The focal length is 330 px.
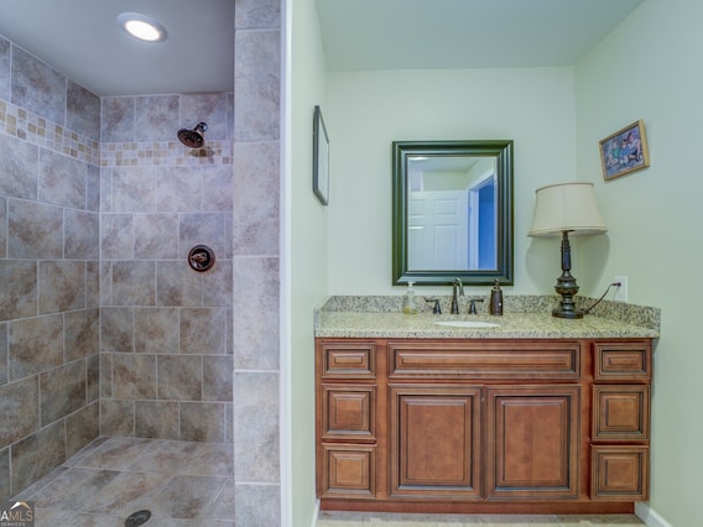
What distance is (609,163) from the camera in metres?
1.74

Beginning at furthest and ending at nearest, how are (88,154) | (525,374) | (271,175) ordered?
(88,154)
(525,374)
(271,175)

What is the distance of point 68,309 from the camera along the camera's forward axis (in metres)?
2.03

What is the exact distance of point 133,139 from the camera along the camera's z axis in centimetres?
223

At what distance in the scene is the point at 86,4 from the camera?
145cm

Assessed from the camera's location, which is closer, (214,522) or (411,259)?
(214,522)

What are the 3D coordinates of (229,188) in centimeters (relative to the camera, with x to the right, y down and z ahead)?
(-81, -50, 220)

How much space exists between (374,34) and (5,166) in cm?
200

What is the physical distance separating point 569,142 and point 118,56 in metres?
2.65

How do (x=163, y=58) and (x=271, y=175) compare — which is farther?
(x=163, y=58)

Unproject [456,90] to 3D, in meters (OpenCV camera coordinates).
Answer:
(0.65, -1.07, 2.04)

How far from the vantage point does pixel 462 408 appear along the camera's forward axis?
1.50 m

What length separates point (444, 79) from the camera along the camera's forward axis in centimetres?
205

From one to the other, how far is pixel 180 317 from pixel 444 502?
1.88 meters

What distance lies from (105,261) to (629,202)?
10.2ft

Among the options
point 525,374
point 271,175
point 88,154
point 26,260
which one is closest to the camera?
point 271,175

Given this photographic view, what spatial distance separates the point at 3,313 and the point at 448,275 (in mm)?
2382

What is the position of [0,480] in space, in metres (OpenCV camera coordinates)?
(-1.71, 1.06, 1.62)

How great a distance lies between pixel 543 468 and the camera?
4.90 feet

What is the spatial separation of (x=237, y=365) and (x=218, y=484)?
125 centimetres

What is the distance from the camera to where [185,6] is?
1.46m

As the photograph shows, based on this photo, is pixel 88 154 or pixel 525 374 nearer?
pixel 525 374

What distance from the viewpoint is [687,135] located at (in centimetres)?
134
